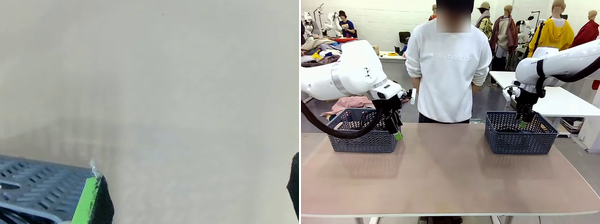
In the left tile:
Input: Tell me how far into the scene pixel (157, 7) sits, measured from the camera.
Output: About 30.8 centimetres
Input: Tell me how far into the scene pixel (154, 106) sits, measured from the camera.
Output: About 32.4 centimetres
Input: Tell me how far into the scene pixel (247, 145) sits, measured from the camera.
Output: About 31.8 centimetres
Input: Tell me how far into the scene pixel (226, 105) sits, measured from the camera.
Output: About 31.5 centimetres
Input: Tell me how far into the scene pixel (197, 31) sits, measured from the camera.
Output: About 30.7 centimetres
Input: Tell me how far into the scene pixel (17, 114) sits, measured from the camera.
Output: About 34.8 centimetres
